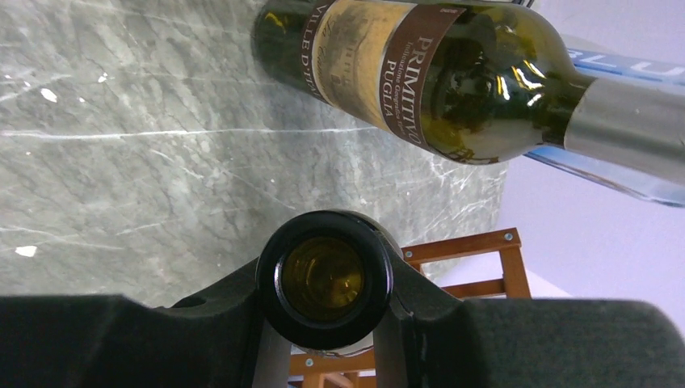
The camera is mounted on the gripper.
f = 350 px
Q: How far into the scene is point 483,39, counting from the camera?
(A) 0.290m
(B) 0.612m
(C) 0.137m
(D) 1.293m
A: (C) 0.137m
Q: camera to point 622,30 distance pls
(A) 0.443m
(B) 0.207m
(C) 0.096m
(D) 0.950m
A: (A) 0.443m
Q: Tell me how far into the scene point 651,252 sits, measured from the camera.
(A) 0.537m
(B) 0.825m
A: (A) 0.537m
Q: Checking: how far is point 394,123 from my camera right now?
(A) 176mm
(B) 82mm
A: (A) 176mm
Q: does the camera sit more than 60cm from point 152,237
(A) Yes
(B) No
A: (B) No
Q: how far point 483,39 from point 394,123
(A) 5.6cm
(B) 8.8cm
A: (A) 5.6cm
